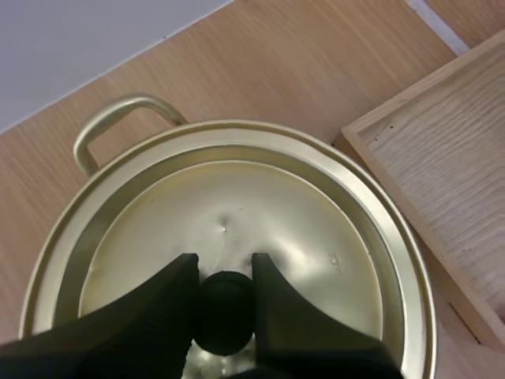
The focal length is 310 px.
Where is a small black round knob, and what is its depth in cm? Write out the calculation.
Pixel: (225, 312)
Edge pixels: (220, 354), (231, 271)
Apparent size = √((231 - 220)² + (354 - 271)²) = 84 px
True size ≈ 2.9 cm
Distance = focal length × true size / apparent size = 310 × 2.9 / 84 = 10.7 cm
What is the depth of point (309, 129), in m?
0.227
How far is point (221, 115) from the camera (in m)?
0.232
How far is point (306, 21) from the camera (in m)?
0.248
